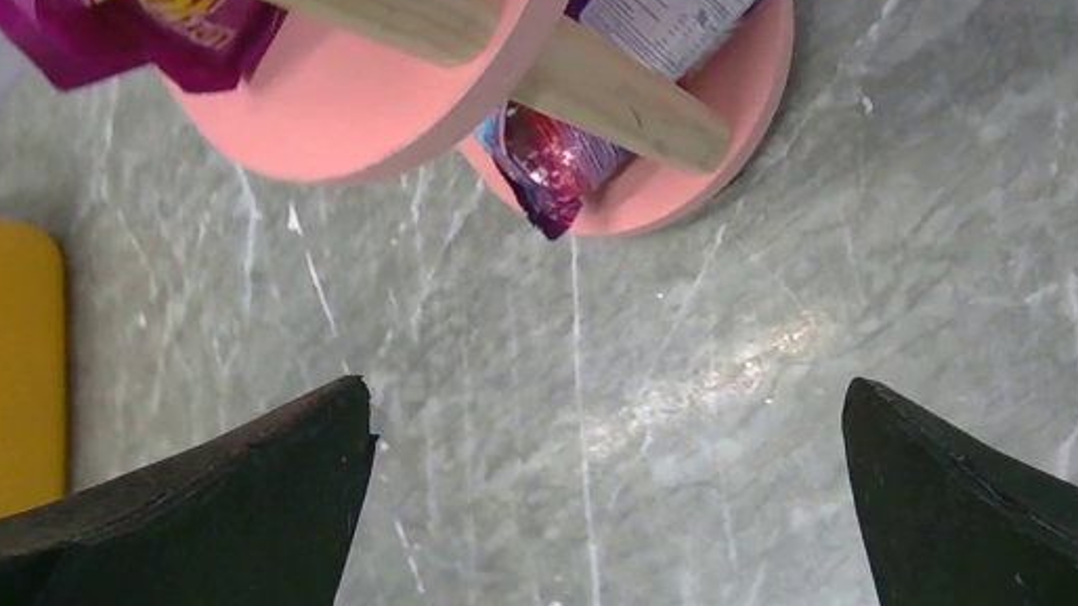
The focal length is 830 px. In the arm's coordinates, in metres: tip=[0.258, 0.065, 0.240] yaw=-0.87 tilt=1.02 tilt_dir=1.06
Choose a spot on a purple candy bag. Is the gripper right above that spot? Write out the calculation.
Purple candy bag: at (95, 9)
Going straight down, the gripper lands at: (898, 366)
Offset right in the picture: about -0.144 m
Offset up in the picture: about 0.096 m
Picture right, in the arm's axes = (cos(yaw), sin(yaw)) = (cos(-0.87), sin(-0.87)) = (0.645, -0.764)
Picture up, in the arm's axes = (-sin(yaw), cos(yaw)) = (0.764, 0.645)
Move = offset right * picture right + offset up * picture up = -0.144 * (0.645, -0.764) + 0.096 * (0.764, 0.645) = (-0.020, 0.172) m
Target = tip + move = (0.258, 0.065) + (-0.020, 0.172) = (0.238, 0.237) m
Distance to move = sqrt((-0.020)^2 + 0.172^2) = 0.173 m
Lined up (within 0.02 m)? 0.173 >= 0.02, so no
